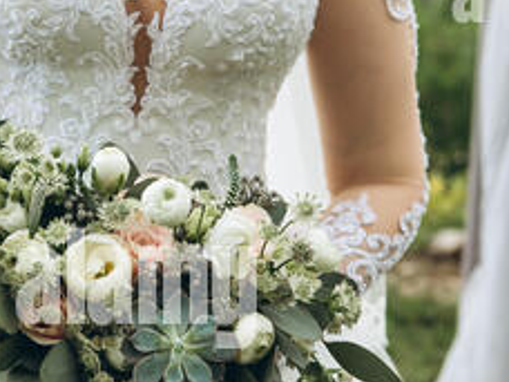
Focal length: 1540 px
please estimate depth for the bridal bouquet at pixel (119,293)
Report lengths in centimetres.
110.1
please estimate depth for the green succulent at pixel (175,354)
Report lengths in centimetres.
111.0
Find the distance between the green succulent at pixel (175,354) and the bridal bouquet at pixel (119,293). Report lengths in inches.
2.4
